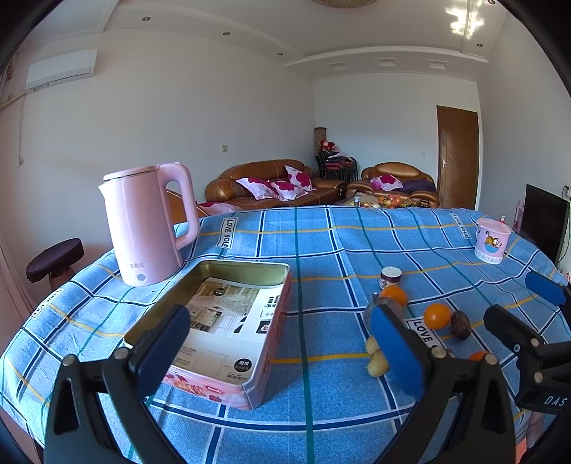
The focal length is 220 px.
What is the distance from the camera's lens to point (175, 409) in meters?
0.145

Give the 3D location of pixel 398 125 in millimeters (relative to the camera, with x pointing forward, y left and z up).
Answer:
(3272, -2292, 2274)

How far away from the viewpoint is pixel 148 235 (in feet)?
1.118

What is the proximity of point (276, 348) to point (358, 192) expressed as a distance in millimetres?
3424

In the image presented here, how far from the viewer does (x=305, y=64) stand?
3.043 metres

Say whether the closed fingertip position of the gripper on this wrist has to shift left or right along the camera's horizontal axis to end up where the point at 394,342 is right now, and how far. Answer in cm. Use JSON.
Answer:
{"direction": "right", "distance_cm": 5.0}

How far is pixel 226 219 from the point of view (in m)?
0.517

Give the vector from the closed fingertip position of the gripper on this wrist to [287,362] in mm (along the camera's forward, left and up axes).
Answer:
(77, -9, -91)

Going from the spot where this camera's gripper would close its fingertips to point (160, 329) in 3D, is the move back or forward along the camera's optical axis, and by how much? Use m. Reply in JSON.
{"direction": "back", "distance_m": 0.053}

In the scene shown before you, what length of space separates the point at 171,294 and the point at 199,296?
0.209 feet

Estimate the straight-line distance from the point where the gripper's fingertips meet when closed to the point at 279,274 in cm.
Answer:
18.8

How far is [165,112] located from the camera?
1871 mm

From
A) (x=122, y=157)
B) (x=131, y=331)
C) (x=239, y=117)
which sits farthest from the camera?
(x=239, y=117)

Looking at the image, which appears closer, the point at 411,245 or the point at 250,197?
the point at 411,245

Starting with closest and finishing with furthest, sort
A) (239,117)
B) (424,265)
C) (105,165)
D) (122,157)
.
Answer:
(424,265), (105,165), (122,157), (239,117)

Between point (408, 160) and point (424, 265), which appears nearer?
point (424, 265)

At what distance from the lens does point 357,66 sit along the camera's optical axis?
2.929m

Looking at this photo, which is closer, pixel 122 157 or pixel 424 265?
pixel 424 265

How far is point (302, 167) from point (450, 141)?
295.9 cm

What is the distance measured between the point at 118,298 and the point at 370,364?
0.396 meters

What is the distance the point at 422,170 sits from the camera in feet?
10.875

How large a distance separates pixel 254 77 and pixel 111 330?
368.2 centimetres

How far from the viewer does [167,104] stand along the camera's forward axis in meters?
1.855

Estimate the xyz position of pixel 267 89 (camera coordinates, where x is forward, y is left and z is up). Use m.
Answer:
(2.955, 0.200, 2.562)

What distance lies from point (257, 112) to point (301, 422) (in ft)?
11.707

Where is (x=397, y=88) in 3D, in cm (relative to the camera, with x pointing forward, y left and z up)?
(296.2, -229.4, 302.5)

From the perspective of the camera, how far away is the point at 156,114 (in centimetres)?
178.7
